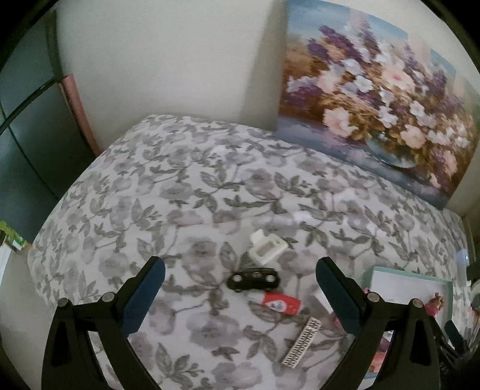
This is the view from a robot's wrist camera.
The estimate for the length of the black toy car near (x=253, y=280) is 7 cm.
